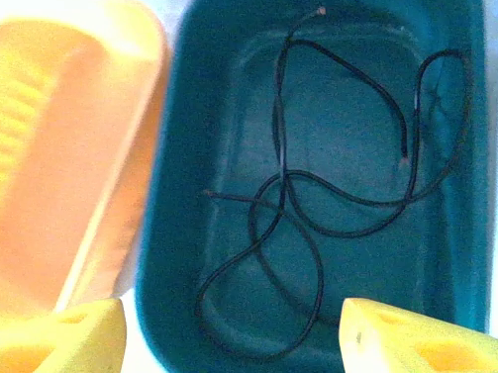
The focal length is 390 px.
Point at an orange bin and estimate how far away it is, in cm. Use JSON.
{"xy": [29, 204], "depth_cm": 32.4}
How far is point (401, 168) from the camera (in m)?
0.238
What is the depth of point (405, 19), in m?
0.243
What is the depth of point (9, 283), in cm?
30.9
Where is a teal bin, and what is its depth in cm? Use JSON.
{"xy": [401, 3], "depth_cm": 23.4}
